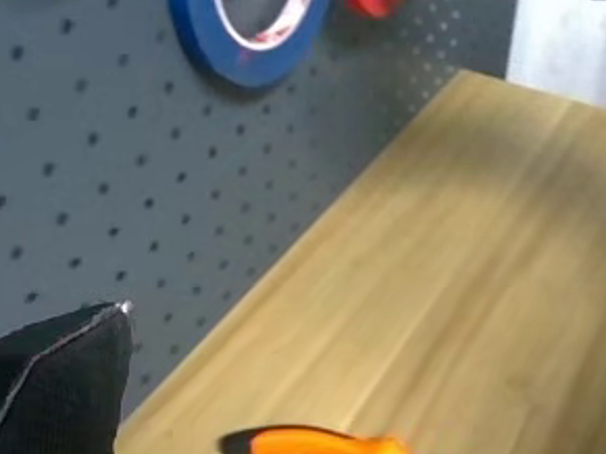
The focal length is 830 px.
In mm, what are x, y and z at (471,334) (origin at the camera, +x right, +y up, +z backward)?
(92, -59, -445)

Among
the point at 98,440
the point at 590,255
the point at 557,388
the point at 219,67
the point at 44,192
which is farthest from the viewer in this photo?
the point at 590,255

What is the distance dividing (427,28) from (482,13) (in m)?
0.114

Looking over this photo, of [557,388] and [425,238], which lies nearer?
[557,388]

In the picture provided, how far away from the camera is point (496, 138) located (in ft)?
1.949

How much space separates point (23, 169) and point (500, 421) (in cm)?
25.0

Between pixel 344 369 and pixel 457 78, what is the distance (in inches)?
12.71

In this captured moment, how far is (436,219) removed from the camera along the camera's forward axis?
520mm

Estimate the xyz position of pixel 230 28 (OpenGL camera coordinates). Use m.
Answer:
(-0.032, 0.086, -0.362)

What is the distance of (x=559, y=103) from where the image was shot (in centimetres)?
63.3

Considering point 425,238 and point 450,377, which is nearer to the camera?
point 450,377

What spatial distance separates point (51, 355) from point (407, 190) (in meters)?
0.474

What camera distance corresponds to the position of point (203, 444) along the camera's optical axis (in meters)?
0.396

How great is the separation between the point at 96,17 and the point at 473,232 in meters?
0.283

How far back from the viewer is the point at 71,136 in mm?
320

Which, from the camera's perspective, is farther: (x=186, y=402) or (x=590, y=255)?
(x=590, y=255)

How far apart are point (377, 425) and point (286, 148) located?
0.163 m

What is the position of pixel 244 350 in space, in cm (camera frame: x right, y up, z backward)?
(-3.1, -6.7, -43.9)

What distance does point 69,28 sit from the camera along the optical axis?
303mm

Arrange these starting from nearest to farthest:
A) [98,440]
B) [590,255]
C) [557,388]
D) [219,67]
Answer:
[98,440]
[219,67]
[557,388]
[590,255]

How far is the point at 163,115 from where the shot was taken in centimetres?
36.4

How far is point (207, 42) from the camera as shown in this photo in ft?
1.157

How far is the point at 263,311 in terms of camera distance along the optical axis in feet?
1.514
